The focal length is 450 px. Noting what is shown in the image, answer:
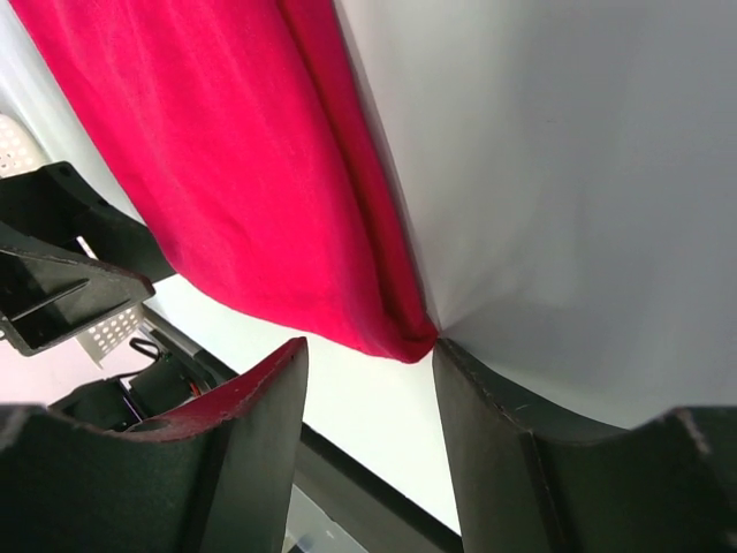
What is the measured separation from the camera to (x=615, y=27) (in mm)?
66

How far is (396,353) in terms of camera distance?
0.464 ft

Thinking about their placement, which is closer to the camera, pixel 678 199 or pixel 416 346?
pixel 678 199

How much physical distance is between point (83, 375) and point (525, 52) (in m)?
0.926

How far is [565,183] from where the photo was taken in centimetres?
8.3

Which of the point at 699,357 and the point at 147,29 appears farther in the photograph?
the point at 147,29

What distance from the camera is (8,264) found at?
0.823 feet

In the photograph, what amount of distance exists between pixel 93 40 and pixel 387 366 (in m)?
0.180

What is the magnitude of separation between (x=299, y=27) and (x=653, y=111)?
0.253 ft

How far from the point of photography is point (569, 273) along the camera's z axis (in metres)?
0.093

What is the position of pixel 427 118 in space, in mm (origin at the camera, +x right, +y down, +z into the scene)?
(12, -35, 98)

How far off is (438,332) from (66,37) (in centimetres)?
21.0

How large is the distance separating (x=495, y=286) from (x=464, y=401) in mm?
29

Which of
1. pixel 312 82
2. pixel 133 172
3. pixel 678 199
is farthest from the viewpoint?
pixel 133 172

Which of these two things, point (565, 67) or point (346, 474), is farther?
point (346, 474)

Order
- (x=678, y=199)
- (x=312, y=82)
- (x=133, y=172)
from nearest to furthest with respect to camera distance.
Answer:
1. (x=678, y=199)
2. (x=312, y=82)
3. (x=133, y=172)

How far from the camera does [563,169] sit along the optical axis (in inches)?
3.23

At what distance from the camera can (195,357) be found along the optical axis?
471 mm

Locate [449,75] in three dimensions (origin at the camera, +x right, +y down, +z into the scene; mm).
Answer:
(15, -41, 89)

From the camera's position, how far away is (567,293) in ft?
0.314

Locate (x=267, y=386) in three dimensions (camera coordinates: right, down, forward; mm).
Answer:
(-23, 23, 97)

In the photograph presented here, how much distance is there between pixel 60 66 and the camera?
22.4 centimetres
